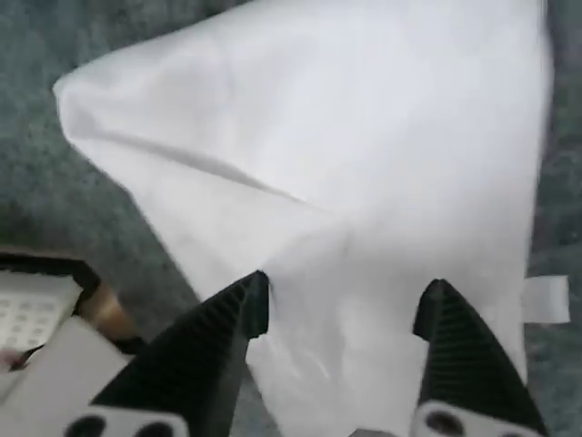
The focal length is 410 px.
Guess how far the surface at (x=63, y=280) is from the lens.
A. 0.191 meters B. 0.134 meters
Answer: A
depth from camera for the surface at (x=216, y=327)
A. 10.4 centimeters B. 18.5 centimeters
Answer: A
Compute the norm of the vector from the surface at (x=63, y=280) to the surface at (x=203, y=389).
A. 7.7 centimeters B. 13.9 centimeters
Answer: B
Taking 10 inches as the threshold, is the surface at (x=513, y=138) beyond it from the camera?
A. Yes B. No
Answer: B
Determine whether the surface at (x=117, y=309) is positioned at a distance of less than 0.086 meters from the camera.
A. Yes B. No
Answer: B
